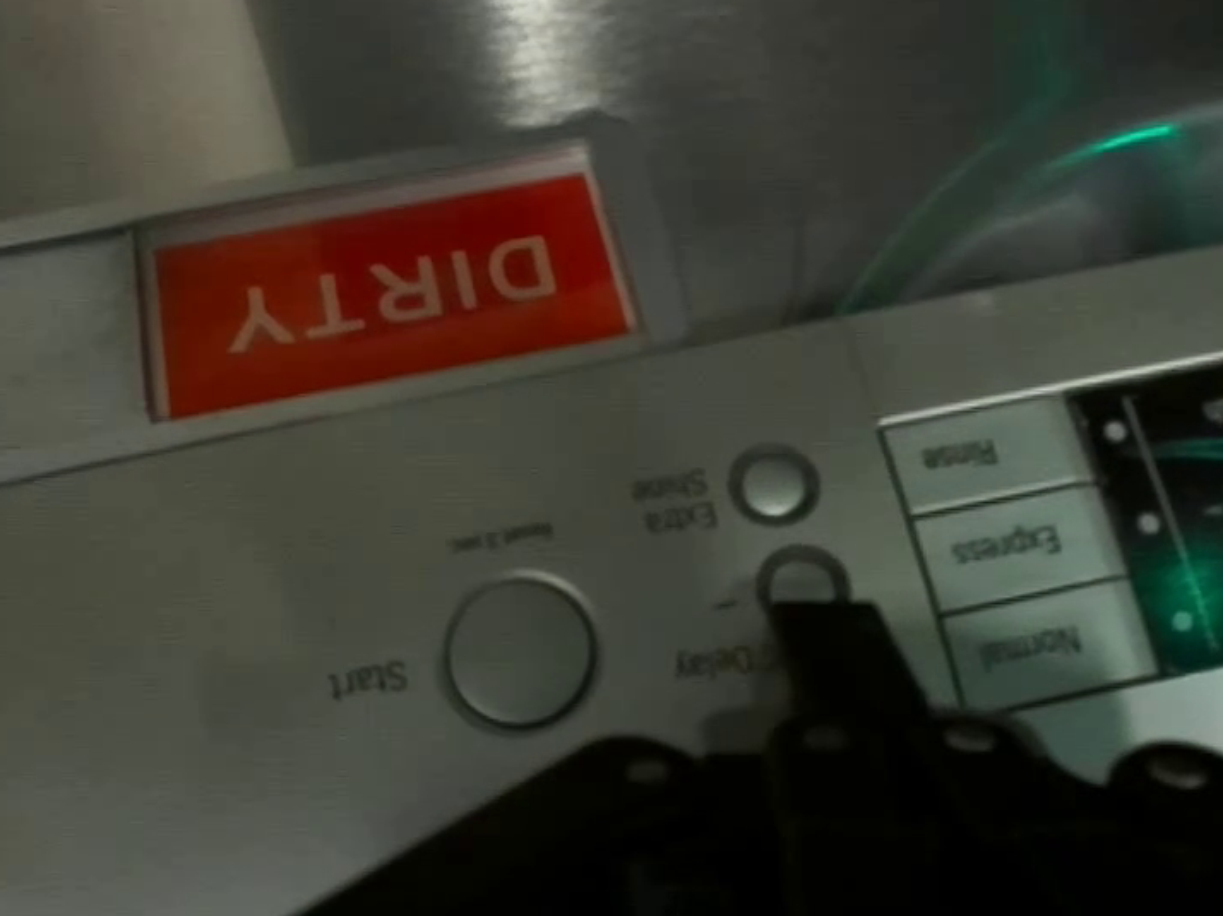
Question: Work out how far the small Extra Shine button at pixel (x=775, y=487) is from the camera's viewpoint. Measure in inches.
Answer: 7.3 in

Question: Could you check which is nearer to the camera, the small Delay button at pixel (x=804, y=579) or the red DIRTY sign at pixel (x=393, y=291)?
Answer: the small Delay button

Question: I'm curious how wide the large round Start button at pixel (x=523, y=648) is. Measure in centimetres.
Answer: 2.2 cm

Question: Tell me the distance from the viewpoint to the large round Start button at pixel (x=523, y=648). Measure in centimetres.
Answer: 17.7 cm

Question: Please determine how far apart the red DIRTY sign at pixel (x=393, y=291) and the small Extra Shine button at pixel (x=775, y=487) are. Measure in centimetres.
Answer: 7.2 cm

